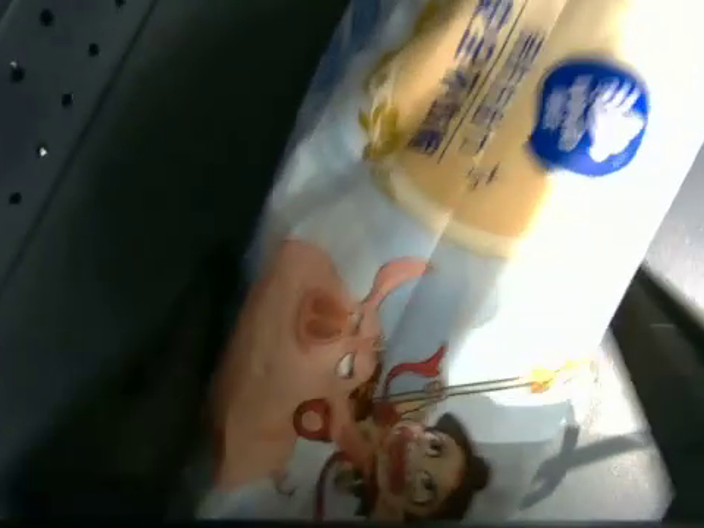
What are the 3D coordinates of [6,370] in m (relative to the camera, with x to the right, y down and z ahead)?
(-0.169, 0.052, 0.242)

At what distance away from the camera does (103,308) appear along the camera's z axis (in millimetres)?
231

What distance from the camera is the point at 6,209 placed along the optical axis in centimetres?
23.7

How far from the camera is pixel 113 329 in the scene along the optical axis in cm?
23.4

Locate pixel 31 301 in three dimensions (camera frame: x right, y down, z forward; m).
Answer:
(-0.155, 0.018, 0.240)

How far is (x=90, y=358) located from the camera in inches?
9.31

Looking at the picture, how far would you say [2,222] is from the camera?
238 millimetres

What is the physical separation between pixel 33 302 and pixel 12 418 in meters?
0.06

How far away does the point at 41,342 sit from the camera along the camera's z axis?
0.24m

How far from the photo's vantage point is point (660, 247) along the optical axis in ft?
0.54

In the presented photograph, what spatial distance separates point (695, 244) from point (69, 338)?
0.27 metres

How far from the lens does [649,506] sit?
16.5 cm

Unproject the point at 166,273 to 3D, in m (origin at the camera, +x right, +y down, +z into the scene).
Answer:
(-0.086, 0.005, 0.228)

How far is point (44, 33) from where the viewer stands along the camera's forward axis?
21.1 cm
